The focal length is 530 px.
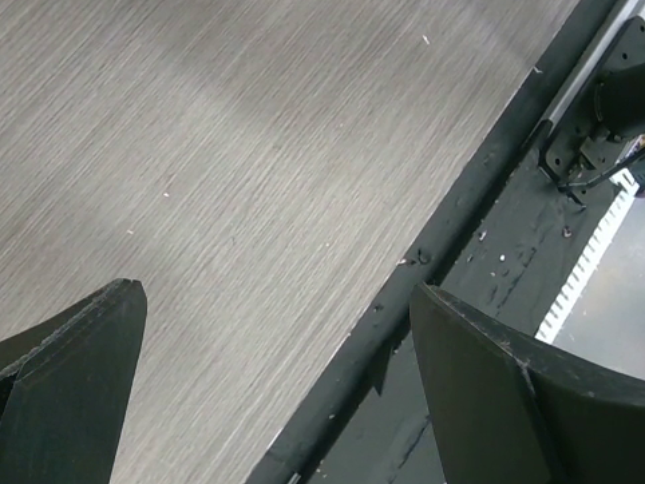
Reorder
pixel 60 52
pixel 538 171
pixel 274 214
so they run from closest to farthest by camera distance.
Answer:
pixel 60 52 → pixel 274 214 → pixel 538 171

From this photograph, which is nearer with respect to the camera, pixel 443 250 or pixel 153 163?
pixel 153 163

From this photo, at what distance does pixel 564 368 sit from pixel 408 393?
352 mm

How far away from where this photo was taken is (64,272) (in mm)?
325

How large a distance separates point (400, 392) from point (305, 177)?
185mm

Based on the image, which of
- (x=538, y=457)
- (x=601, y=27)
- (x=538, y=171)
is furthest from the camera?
(x=601, y=27)

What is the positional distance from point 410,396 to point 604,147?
296mm

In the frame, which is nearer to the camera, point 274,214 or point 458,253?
point 274,214

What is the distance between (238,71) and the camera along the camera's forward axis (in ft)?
1.22

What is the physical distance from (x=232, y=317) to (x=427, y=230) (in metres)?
0.18

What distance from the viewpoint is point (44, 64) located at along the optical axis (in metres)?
0.32

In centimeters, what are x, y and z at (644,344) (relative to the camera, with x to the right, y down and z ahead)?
(31.9, 10.1, 54.3)

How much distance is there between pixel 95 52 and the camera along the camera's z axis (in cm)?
33.3

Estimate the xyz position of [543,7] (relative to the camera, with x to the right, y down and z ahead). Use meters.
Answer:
(0.205, -0.218, 0.492)

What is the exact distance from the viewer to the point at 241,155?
1.225ft

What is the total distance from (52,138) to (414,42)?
0.29m

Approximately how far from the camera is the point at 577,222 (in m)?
0.50

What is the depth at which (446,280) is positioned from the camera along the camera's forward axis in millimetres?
445

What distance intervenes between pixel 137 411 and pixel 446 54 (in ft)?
1.21

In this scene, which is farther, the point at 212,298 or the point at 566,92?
the point at 566,92

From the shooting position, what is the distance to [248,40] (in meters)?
0.38

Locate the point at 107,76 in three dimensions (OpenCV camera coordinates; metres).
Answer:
(-0.142, -0.110, 0.336)

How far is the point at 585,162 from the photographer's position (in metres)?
0.49
